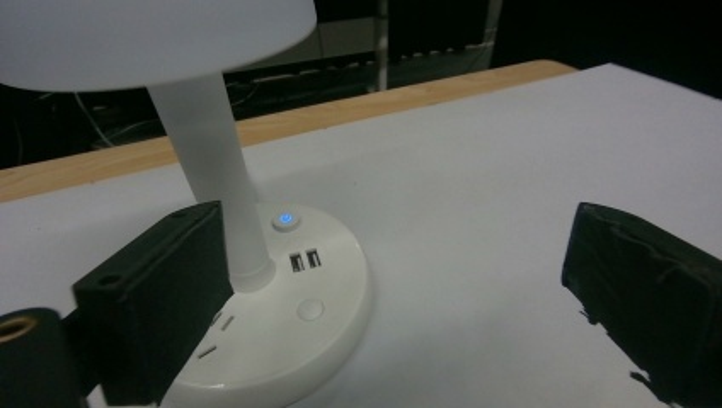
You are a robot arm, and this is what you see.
Range to the point at [360, 133]? Use mm.
Answer:
349
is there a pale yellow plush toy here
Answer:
Nope.
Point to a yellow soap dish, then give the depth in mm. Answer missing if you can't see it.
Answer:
missing
As seen in the photo, which lies farther from the camera: the blue-lit button or the point at [618, 332]? Answer missing if you can't see it.
Answer:
blue-lit button
Where in the image do you see the stem, and how far from the camera (in mm)? Answer missing if you can't see it.
Answer:
[212, 170], 133 mm
